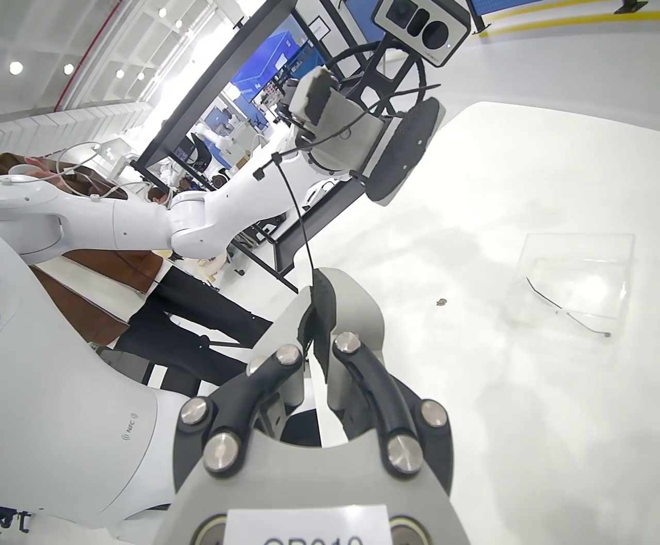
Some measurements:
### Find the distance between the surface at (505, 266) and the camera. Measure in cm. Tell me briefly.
The estimated depth of the surface at (505, 266) from the camera is 31.4 cm.

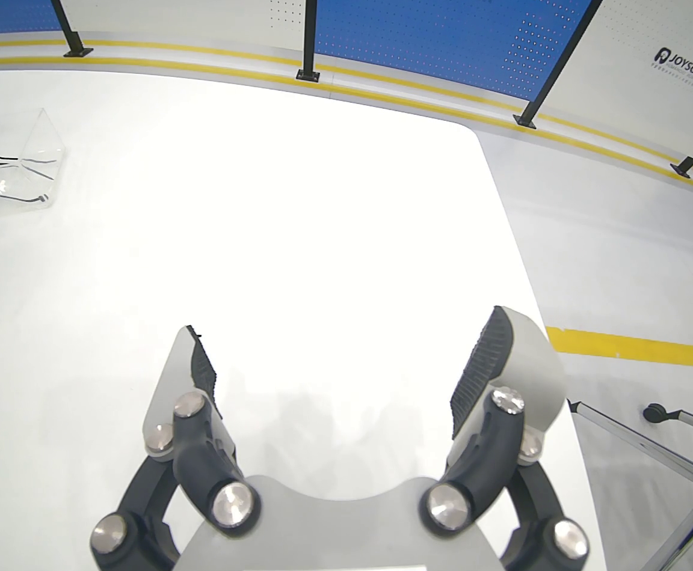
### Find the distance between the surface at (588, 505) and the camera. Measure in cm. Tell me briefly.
The estimated depth of the surface at (588, 505) from the camera is 16.8 cm.

